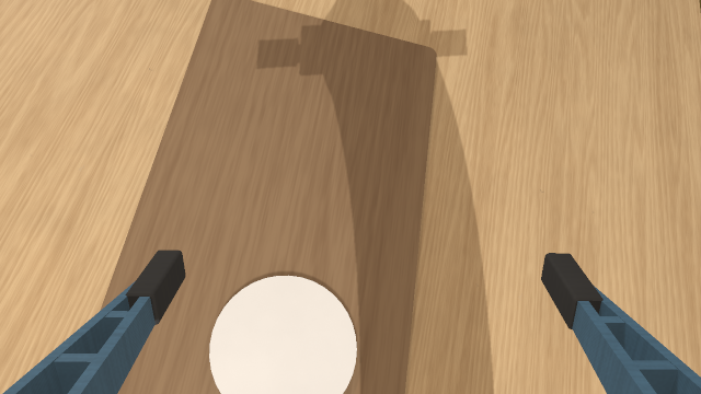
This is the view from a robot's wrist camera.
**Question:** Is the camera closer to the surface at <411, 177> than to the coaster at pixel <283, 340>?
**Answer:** no

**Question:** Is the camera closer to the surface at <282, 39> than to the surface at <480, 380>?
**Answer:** no

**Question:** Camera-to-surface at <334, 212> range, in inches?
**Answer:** approximately 15 inches

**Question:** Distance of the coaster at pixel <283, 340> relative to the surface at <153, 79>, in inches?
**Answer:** approximately 9 inches

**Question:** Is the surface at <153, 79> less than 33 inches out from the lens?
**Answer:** yes

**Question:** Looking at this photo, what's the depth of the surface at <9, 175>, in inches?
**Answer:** approximately 14 inches

